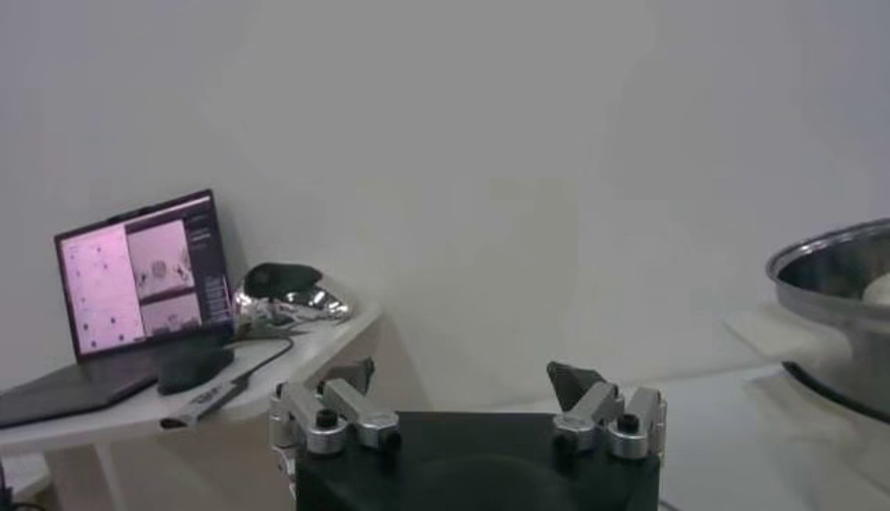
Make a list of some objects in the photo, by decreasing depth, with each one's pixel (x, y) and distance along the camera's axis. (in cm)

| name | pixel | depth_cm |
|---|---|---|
| open laptop | [142, 286] | 81.2 |
| black object | [271, 281] | 71.8 |
| silver foil bag | [271, 300] | 71.5 |
| black computer mouse | [180, 372] | 52.7 |
| metal bowl | [825, 278] | 40.8 |
| black object | [794, 370] | 34.3 |

